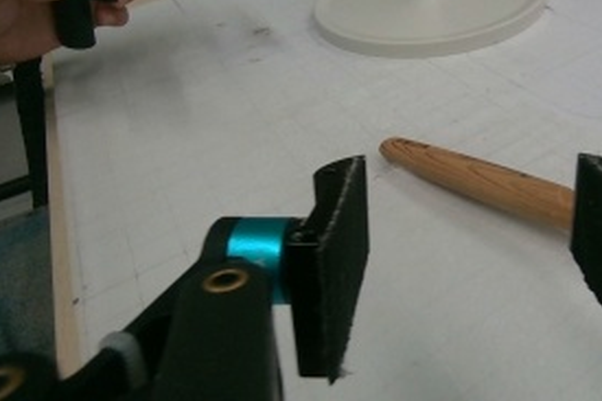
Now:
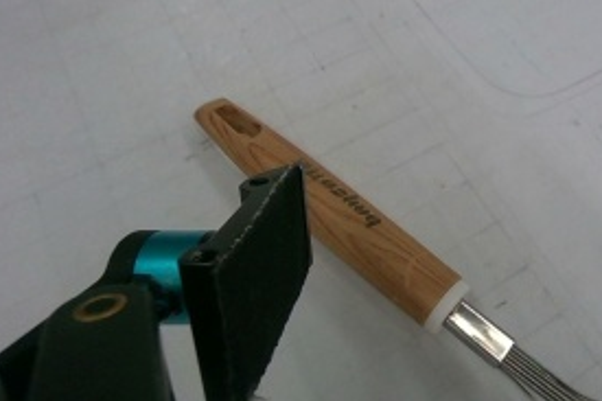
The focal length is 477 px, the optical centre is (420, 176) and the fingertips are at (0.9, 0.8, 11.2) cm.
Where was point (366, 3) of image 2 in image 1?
[475, 85]
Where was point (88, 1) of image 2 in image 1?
[289, 107]
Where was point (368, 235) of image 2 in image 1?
[525, 180]
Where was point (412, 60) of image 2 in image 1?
[517, 109]
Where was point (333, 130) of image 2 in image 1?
[473, 151]
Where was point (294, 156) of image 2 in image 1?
[457, 154]
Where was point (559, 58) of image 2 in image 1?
out of view
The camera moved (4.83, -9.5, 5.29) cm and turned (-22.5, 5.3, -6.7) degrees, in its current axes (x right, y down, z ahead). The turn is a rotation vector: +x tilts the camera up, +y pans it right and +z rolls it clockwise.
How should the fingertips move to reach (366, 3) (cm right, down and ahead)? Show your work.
Same point in image 1: (475, 85)
Lens distortion: small
Corrected for the turn = (475, 85) rotated by (22.5, -5.3, 6.7) degrees = (460, -129)
Disparity in y = -129 - 3 = -132 px
Pixels from centre = -129 - 176 = -305 px
Depth = (focal length * move down - pixels from centre * move ahead) / disparity = (477 * (-9.5) - (-305) * 5.29) / (-132) = (-4531.5 - (-1613.45)) / (-132) = -2918.05 / (-132) = 22.1 cm
Right of the camera = (x - centre x) * depth / focal length = (366 - 420) * 22.1 / 477 = -2.5 cm
Down from the camera = (y - centre y) * depth / focal length = (3 - 176) * 22.1 / 477 = -8.0 cm
From the fingertips = (right, down, depth) - fingertips = (-2.5, -8.0, 22.1) - (0.9, 0.8, 11.2) = (-3.4, -8.8, 10.9) cm
Between the fingers? no
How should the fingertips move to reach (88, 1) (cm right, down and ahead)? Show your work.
Same point in image 1: (289, 107)
Lens distortion: small
Corrected for the turn = (289, 107) rotated by (22.5, -5.3, 6.7) degrees = (237, -136)
Disparity in x = 237 - 88 = 149 px
Pixels from centre = 237 - 420 = -183 px
Depth = (focal length * move right - pixels from centre * move ahead) / disparity = (477 * 4.83 - (-183) * 5.29) / 149 = (2303.91 - (-968.07)) / 149 = 3271.98 / 149 = 22.0 cm
Right of the camera ~ -15.5 cm
Down from the camera ~ -8.1 cm
From the fingertips = (right, down, depth) - fingertips = (-15.5, -8.1, 22.0) - (0.9, 0.8, 11.2) = (-16.4, -8.9, 10.8) cm
Between the fingers? no
